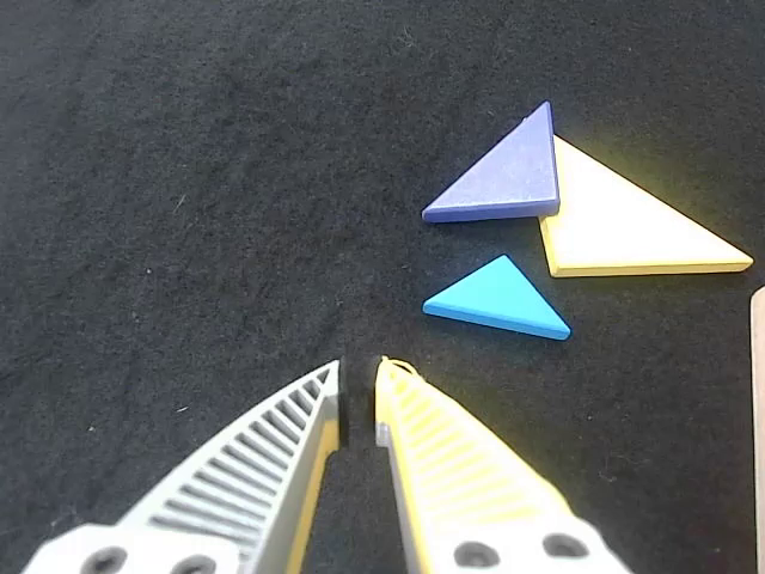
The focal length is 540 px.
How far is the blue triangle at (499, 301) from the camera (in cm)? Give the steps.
Physical size ≈ 2.5 cm
Endpoints: (494, 328), (508, 257)
Apparent size = √((508 − 494)² + (328 − 257)²) = 72 px
Distance from the camera = focal length × physical size / apparent size = 540 × 2.5 / 72 = 18.8 cm
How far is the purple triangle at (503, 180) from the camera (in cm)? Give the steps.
Physical size ≈ 3.0 cm
Endpoints: (482, 156), (535, 216)
Apparent size = √((535 − 482)² + (216 − 156)²) = 80 px
Distance from the camera = focal length × physical size / apparent size = 540 × 3.0 / 80 = 20.2 cm
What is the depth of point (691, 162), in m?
0.218
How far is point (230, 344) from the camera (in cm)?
18.4
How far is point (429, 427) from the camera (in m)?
0.107
